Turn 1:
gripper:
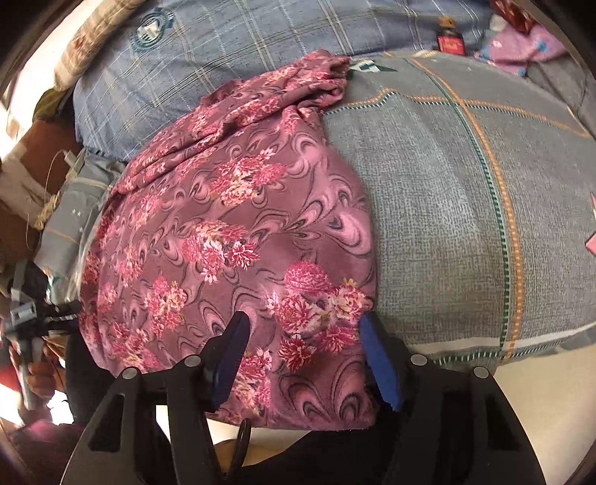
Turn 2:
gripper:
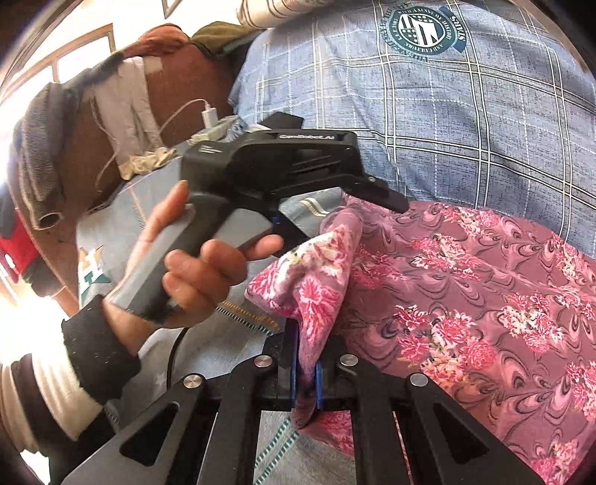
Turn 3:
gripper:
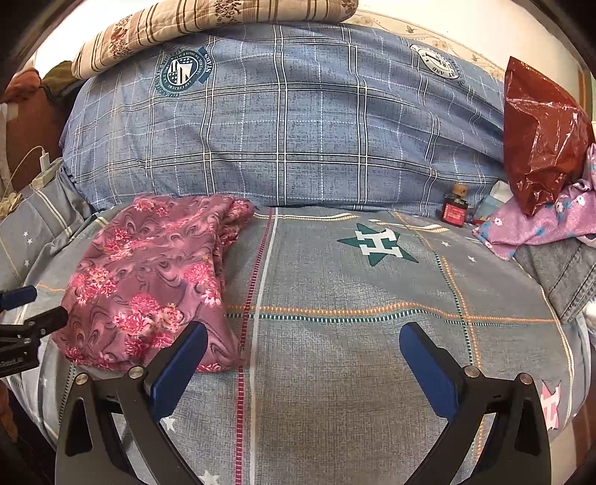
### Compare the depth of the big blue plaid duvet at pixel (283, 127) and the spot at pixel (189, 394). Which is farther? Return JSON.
{"value": "big blue plaid duvet at pixel (283, 127)"}

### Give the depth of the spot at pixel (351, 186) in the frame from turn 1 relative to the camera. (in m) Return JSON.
{"value_m": 0.134}

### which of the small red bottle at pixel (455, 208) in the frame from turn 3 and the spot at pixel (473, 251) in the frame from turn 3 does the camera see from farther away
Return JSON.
{"value": "small red bottle at pixel (455, 208) in the frame from turn 3"}

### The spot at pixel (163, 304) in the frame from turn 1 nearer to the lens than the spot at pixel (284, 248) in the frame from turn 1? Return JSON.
{"value": false}

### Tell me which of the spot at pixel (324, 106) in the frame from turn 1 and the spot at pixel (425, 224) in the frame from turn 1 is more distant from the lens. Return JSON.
{"value": "spot at pixel (324, 106) in the frame from turn 1"}

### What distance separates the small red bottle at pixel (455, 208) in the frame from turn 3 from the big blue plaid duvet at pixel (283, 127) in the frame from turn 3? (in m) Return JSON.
{"value_m": 0.391}

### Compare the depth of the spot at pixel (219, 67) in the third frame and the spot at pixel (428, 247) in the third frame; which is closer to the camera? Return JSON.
{"value": "spot at pixel (428, 247) in the third frame"}

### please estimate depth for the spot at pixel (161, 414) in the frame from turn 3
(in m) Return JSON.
{"value_m": 0.054}

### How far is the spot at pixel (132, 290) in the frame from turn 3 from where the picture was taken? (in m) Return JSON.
{"value_m": 0.172}

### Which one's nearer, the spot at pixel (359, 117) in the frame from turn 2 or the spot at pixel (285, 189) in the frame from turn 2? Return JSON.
{"value": "spot at pixel (285, 189) in the frame from turn 2"}

